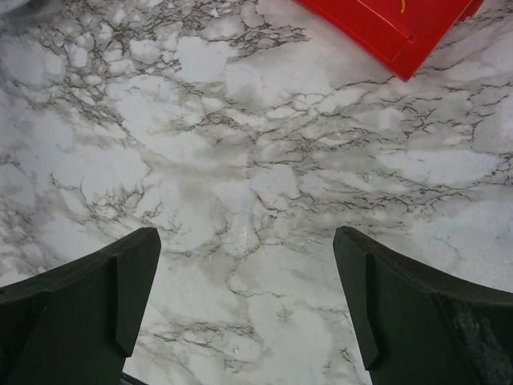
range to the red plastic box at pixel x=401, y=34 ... 0.187 metres.
